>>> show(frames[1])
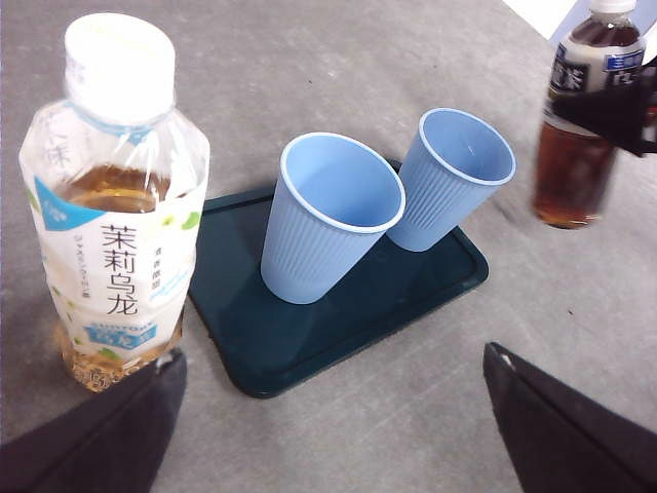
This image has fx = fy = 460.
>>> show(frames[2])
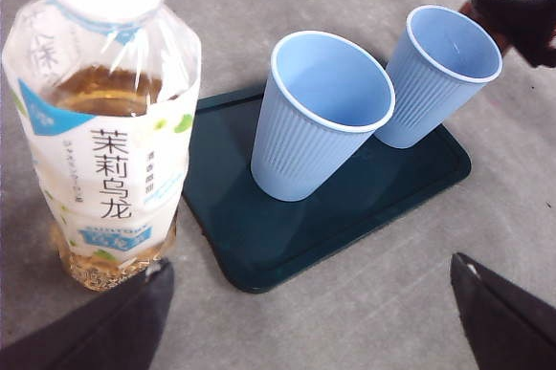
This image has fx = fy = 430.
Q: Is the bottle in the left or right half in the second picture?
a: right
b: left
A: b
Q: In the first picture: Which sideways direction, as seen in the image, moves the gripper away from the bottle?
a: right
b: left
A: a
